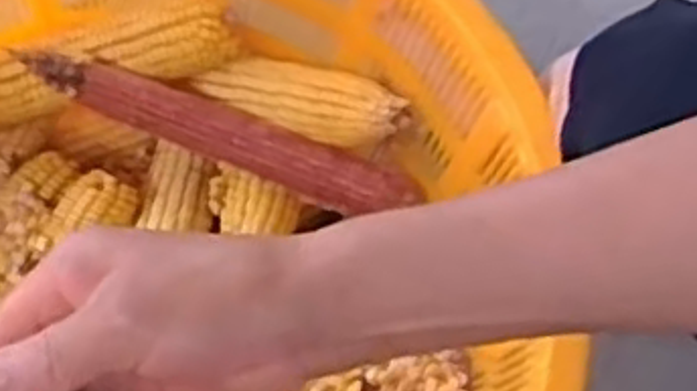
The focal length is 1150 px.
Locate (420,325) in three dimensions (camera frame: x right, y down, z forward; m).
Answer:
(0.024, 0.043, 0.386)

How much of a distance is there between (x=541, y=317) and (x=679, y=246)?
0.165ft

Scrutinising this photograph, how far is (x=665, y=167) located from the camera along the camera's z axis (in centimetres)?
38.4

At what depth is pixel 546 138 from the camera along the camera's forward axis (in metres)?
0.598

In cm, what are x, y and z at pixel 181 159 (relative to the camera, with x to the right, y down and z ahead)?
(-10.5, -2.3, 71.8)

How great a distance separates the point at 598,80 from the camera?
1.529 ft

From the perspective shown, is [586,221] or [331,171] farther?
[331,171]

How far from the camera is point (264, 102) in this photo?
70.8 cm

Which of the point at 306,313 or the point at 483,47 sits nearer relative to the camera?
the point at 306,313

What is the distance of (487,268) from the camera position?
1.270 ft

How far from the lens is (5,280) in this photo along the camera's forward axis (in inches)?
25.61

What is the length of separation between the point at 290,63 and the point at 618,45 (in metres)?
0.291

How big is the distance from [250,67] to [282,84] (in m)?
0.027

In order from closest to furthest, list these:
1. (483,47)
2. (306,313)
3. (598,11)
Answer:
(306,313) → (483,47) → (598,11)

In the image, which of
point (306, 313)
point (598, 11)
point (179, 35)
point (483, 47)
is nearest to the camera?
point (306, 313)

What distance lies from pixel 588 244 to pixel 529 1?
62.4 centimetres

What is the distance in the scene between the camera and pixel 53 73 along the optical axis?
25.99 inches

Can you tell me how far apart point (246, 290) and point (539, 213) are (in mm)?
101

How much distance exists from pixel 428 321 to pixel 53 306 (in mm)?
126

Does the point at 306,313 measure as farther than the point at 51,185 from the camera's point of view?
No

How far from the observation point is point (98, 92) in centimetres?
66.7

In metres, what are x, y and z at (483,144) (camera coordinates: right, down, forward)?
(0.073, -0.028, 0.632)

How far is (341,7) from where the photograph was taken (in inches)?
26.89
